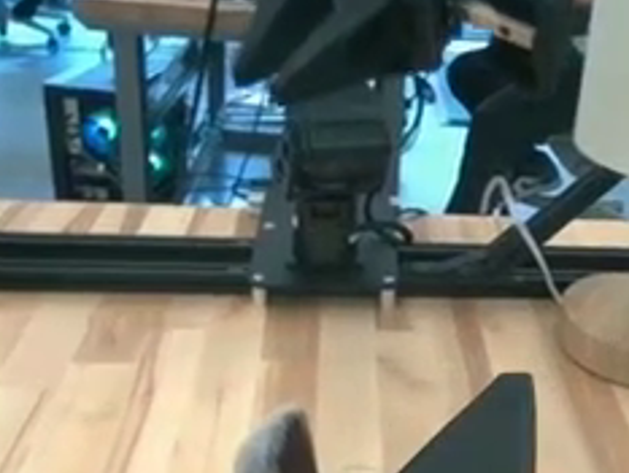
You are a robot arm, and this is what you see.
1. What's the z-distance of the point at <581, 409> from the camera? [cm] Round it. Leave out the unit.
63
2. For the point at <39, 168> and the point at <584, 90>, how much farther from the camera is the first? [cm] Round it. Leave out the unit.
270
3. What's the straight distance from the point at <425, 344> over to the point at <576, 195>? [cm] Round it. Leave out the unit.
19
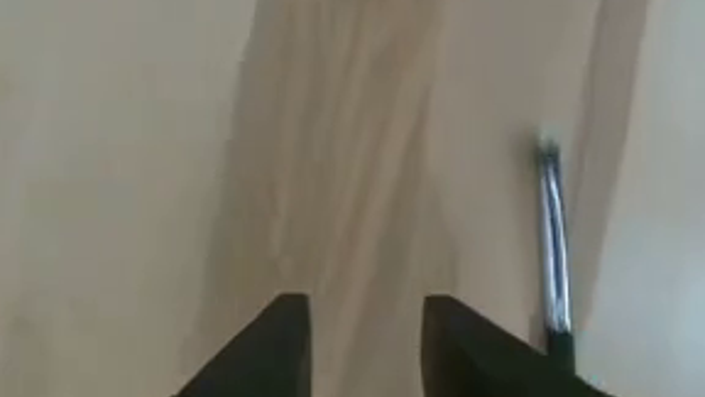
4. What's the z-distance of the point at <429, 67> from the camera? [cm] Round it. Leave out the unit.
20
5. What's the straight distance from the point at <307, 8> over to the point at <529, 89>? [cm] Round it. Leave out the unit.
6
